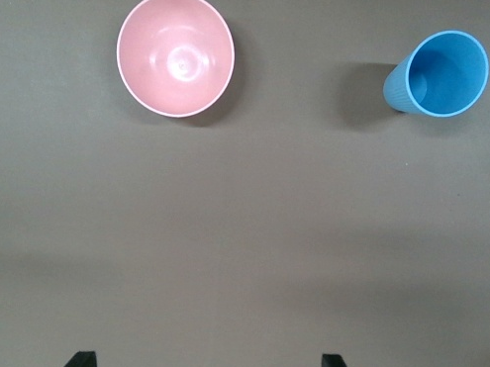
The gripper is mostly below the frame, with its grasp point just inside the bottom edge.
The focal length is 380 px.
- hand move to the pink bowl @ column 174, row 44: Left by 0.06 metres, up by 0.24 metres and forward by 0.34 metres
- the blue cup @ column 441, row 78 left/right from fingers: Right by 0.25 metres
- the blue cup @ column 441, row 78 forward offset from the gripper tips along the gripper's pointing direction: 0.31 metres
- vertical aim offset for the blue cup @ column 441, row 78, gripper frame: Up by 0.20 metres
